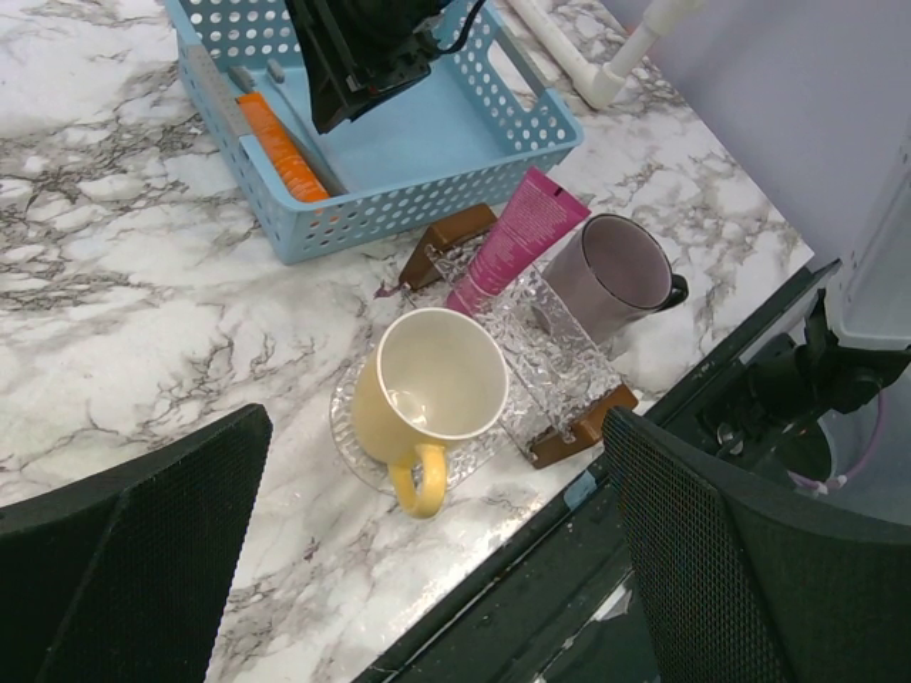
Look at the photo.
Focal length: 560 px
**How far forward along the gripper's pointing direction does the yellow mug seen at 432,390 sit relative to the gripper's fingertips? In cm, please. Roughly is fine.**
Still 15 centimeters.

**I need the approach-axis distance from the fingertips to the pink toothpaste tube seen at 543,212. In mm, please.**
205 millimeters.

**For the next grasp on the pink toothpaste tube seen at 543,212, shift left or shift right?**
From what I can see, right.

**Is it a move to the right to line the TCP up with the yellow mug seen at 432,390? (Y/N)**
N.

